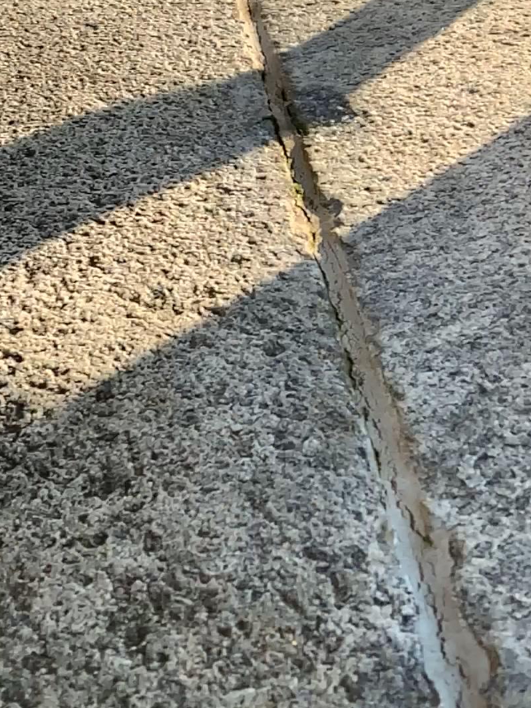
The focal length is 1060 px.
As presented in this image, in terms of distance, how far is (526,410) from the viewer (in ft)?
1.49

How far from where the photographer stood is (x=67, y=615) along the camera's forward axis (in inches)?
15.6

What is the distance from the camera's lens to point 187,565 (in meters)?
0.41

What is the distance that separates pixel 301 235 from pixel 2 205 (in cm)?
18

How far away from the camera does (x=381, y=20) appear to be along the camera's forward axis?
2.63 feet

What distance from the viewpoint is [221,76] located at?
0.74 meters

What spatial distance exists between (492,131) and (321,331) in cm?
22

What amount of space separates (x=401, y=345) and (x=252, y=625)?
0.17 meters

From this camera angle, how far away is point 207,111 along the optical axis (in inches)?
27.6

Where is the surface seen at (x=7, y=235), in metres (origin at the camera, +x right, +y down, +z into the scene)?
(-0.14, -0.07, 0.60)

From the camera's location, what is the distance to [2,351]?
0.52m

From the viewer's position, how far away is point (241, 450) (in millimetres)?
450

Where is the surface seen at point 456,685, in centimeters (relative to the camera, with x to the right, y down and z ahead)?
(6, 11, 36)

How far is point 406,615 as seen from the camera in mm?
383

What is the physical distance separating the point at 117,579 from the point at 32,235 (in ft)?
0.83

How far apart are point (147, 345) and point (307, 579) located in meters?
0.16

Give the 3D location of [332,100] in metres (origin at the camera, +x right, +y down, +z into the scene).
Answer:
(0.04, -0.17, 0.70)
